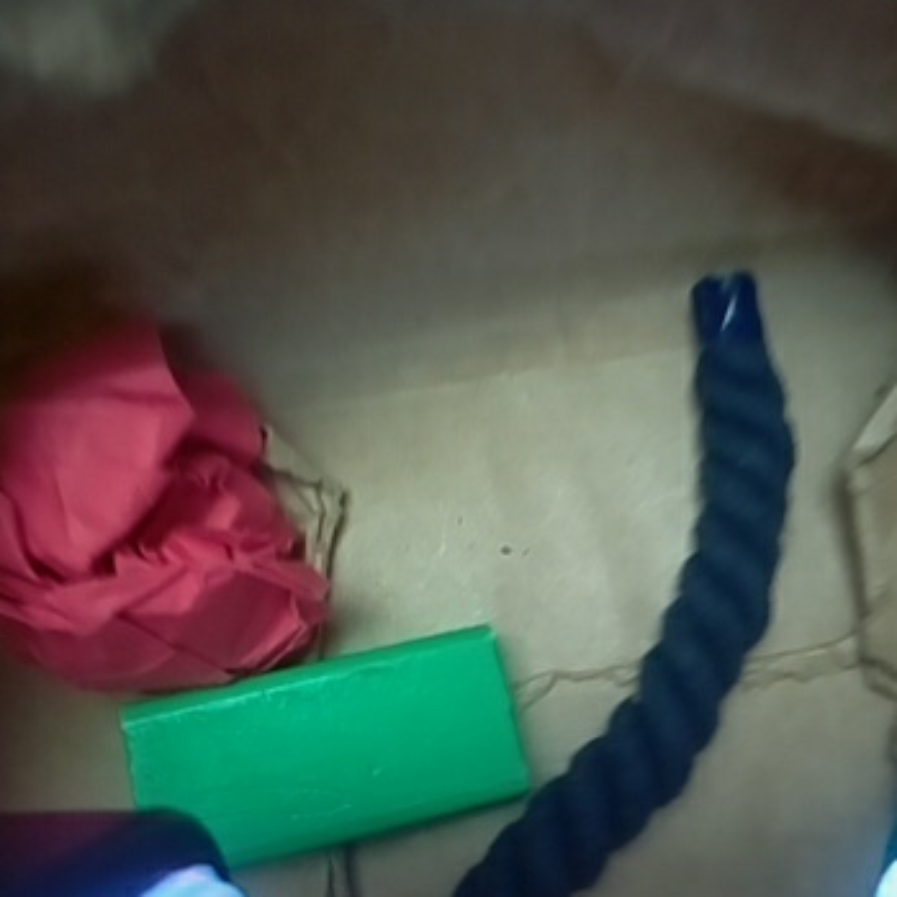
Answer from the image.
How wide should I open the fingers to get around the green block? 3.0 centimeters
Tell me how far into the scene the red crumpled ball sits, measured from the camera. Maybe 11.6 centimeters.
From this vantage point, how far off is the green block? Maybe 13.7 centimeters.
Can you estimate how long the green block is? 6.2 centimeters end to end.
